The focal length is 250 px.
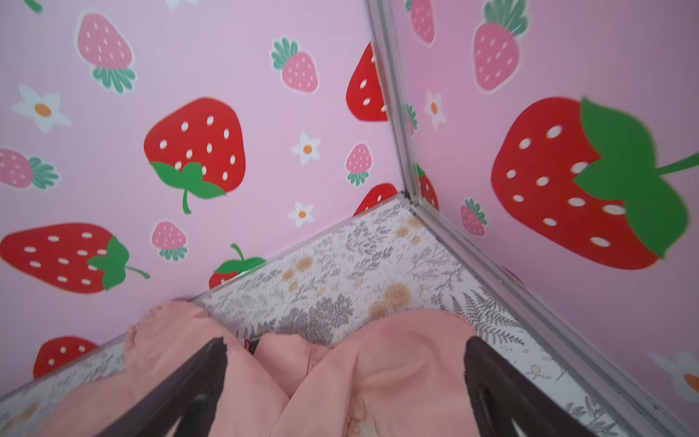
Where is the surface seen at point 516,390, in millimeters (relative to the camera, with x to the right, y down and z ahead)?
(47, 45, 67)

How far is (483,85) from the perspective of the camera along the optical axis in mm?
293

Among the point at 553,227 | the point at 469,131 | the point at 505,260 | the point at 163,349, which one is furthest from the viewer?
the point at 163,349

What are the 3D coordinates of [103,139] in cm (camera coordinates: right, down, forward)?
(-41.1, -11.8, 41.6)

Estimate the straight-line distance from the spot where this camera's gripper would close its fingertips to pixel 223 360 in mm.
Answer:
46

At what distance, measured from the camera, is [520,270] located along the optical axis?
1.225 ft

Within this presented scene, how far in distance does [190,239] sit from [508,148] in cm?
60.4

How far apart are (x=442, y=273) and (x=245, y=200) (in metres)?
0.417

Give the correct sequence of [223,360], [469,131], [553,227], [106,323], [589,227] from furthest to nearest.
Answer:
[106,323]
[469,131]
[553,227]
[589,227]
[223,360]

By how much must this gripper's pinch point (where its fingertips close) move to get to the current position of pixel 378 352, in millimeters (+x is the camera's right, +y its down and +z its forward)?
(41, 103, 194)

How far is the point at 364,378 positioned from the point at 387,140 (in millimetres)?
446

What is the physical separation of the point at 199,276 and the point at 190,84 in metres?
0.397

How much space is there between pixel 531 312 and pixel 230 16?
61.6 cm

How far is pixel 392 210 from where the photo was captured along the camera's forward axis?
0.573 meters

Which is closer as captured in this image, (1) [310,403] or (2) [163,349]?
(1) [310,403]

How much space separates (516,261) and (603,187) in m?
0.186

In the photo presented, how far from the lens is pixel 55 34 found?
13.57 inches

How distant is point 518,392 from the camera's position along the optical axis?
66 mm

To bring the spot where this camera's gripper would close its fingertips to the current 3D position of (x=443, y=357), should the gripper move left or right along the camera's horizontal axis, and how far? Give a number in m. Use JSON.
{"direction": "right", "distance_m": 0.115}

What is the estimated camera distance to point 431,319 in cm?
32.6

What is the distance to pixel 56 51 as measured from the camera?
0.353m

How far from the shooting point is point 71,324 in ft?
1.807

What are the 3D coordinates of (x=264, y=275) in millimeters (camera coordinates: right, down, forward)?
(-183, 132, 554)

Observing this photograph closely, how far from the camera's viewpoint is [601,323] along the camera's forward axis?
275mm

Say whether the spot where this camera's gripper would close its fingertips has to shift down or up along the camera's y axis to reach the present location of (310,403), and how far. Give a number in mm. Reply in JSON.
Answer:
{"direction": "down", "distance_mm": 141}

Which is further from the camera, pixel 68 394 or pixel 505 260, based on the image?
pixel 68 394
